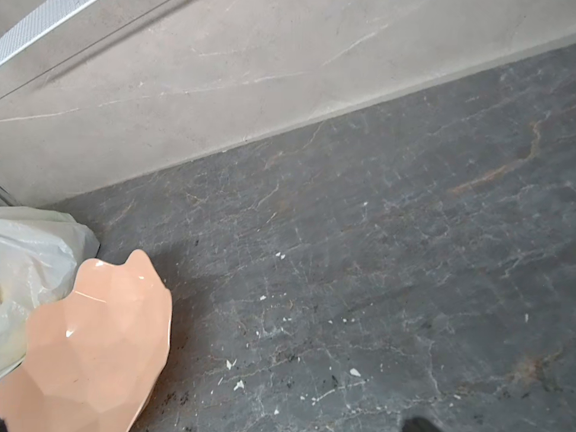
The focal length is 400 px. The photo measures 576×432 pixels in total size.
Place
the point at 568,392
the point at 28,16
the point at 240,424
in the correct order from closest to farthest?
the point at 568,392 → the point at 240,424 → the point at 28,16

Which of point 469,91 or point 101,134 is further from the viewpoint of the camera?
point 101,134

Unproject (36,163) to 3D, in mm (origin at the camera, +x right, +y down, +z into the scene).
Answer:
(-516, -100, 733)

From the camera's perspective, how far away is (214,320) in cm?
45.1

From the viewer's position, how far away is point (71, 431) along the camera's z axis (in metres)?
0.415

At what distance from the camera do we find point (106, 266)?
0.492 meters

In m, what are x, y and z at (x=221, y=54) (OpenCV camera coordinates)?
(-0.097, -0.215, 0.553)

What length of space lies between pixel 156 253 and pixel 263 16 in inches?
13.26

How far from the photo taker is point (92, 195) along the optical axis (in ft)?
2.413

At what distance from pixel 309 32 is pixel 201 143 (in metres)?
0.244

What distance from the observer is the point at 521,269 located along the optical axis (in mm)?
372

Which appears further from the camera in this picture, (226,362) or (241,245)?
(241,245)

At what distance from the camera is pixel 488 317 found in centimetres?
35.8

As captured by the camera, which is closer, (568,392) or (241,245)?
(568,392)

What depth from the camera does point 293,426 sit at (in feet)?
1.164

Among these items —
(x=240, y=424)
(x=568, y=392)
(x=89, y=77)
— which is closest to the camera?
(x=568, y=392)

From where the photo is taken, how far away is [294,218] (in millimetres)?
497

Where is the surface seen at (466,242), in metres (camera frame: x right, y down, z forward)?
(0.157, 0.022, 0.403)

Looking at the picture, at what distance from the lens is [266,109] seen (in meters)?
0.611

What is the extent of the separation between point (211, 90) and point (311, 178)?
0.681 feet

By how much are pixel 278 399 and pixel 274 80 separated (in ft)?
1.302

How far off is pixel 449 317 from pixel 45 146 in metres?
0.719

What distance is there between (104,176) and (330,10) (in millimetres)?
501
